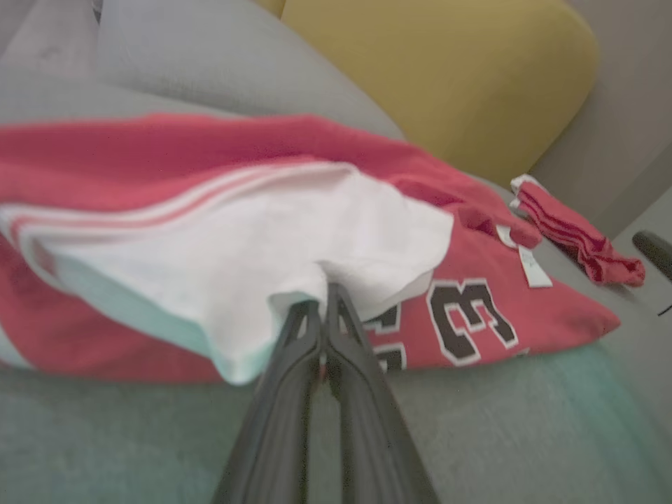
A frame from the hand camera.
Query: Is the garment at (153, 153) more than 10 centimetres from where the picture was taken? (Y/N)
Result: Y.
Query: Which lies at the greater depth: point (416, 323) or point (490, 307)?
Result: Point (490, 307).
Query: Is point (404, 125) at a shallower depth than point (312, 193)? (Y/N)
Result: N.
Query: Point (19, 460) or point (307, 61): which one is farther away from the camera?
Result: Point (307, 61).
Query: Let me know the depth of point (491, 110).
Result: 68.0 centimetres.
